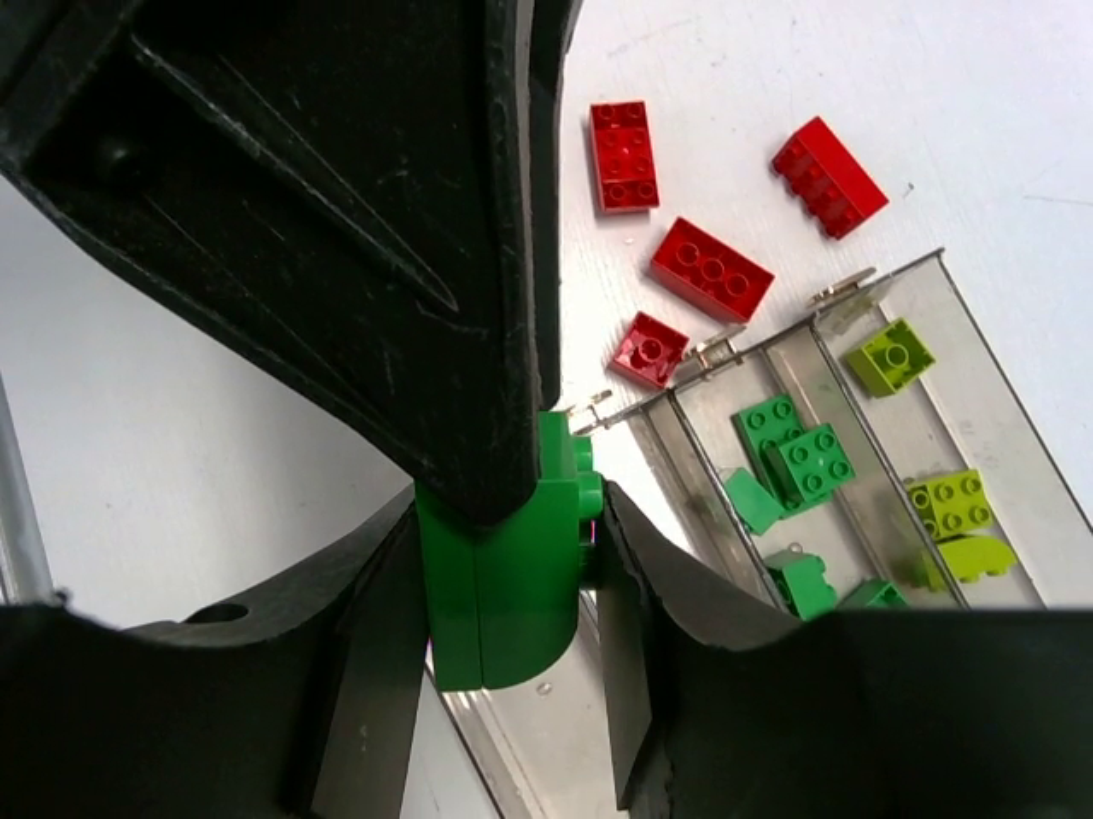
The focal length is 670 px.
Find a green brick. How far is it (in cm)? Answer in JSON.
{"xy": [810, 464], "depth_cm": 34.4}
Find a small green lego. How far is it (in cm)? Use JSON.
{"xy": [894, 357], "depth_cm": 38.0}
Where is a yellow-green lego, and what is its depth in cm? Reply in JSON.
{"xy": [974, 555], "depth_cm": 34.8}
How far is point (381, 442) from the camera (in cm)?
10.3
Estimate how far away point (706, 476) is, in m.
0.319
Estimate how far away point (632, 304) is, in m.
0.385
